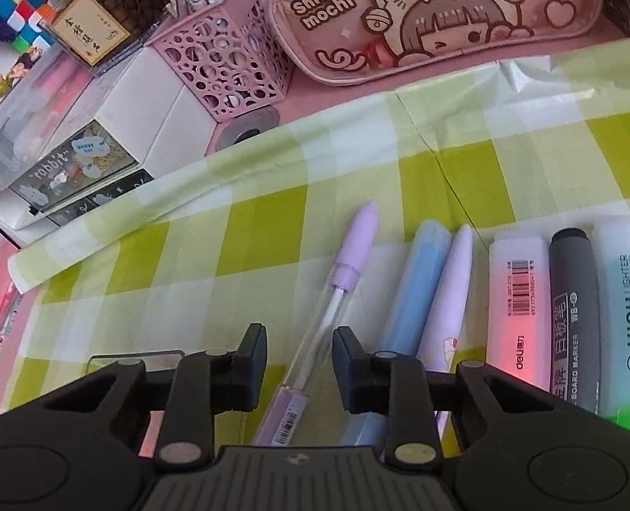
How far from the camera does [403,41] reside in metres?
0.218

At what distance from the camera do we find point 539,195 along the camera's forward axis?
0.161m

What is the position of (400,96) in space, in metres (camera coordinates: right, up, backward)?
(0.047, 0.086, -0.202)

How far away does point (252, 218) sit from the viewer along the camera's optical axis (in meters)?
0.236

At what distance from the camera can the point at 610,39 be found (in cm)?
18.0

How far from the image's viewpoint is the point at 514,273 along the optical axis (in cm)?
13.5

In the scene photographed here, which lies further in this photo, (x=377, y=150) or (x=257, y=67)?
(x=257, y=67)

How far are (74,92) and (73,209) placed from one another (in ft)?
0.328

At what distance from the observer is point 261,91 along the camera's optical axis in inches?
11.60

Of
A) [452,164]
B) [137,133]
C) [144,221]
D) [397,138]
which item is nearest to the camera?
[452,164]

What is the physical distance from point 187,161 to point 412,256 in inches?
7.55

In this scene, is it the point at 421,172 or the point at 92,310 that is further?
the point at 92,310

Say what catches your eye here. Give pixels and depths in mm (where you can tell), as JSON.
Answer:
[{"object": "purple-capped clear pen", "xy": [351, 267]}, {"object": "pink highlighter", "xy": [517, 299], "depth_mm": 130}, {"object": "blue pen", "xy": [418, 288], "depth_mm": 155}, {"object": "green highlighter", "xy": [627, 299], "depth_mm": 109}, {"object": "lilac pen", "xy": [447, 299], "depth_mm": 146}, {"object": "pink pen cup", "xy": [225, 58], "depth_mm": 265}]

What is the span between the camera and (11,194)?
30.6cm

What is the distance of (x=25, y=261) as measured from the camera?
28.3 centimetres

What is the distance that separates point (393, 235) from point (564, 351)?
0.096 m

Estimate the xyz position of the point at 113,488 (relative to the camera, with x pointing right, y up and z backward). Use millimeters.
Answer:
(-28, -34, -45)

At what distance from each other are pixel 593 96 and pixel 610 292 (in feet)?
0.394
